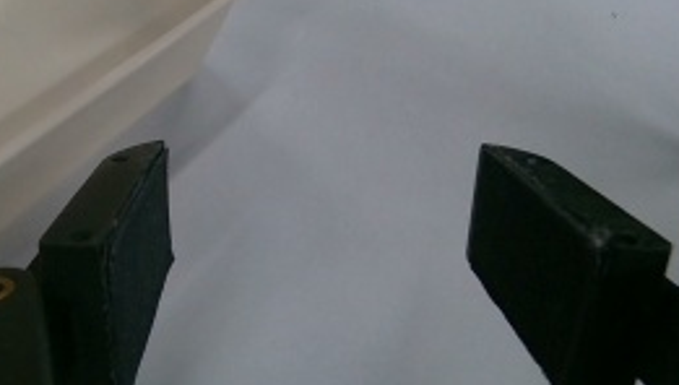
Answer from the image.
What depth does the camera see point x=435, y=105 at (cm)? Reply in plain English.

24.6 centimeters from the camera.

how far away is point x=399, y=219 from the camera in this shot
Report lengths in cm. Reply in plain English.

The depth is 20.8 centimeters.

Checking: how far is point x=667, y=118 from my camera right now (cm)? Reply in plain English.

Looks like 31.7 centimeters.

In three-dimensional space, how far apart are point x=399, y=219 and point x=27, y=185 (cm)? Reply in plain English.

It comes to 12.5 centimeters.

